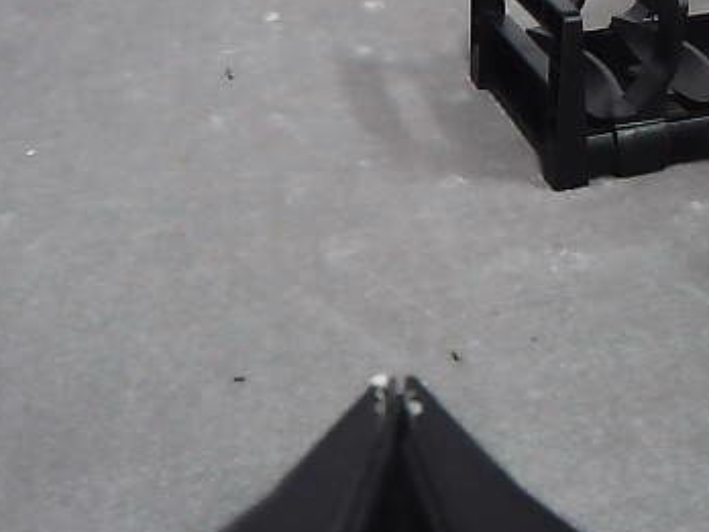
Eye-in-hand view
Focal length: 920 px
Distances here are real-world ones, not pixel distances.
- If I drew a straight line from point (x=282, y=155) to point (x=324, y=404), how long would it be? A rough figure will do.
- 162 millimetres
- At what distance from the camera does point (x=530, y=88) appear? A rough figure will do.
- 415 millimetres
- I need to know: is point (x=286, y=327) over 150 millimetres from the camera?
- yes
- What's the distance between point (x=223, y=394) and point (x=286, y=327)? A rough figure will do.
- 37 millimetres
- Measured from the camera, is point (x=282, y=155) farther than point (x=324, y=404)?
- yes
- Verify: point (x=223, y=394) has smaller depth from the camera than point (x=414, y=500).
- no
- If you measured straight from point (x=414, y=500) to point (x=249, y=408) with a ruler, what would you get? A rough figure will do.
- 199 millimetres
